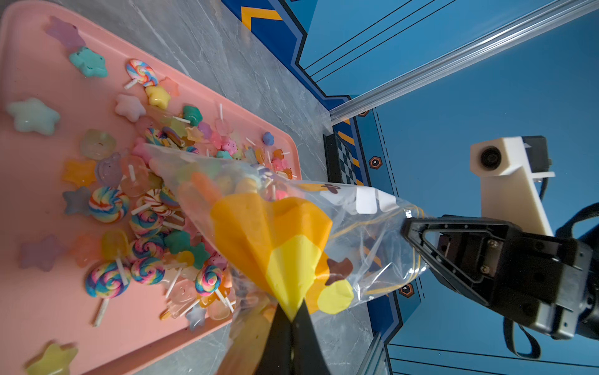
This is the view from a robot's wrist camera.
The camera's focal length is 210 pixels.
<question>Estimate how far from the lens the candies at (143, 224) is. Use millimeters.</question>
<answer>176mm</answer>
<question>Checking: how far is the surface at (318, 83) from my camera right now (millimeters)?</question>
<answer>675mm</answer>
<question>How far does the surface at (292, 323) sit from the candies at (143, 224) (millimeters)?</question>
<answer>163mm</answer>
